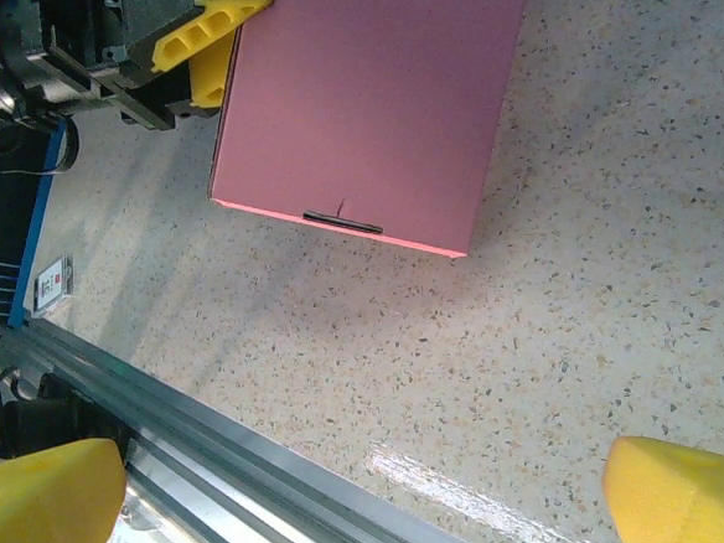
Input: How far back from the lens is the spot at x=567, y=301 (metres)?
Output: Approximately 0.241 metres.
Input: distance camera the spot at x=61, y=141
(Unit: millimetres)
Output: Approximately 668 millimetres.
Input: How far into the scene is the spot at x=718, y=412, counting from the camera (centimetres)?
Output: I'd say 19.9 centimetres.
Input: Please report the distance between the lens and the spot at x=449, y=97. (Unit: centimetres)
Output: The spot at x=449, y=97 sits about 23.6 centimetres away.
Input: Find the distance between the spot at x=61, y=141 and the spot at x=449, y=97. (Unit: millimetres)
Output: The distance is about 640 millimetres.
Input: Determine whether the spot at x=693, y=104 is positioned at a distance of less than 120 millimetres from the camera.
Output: No
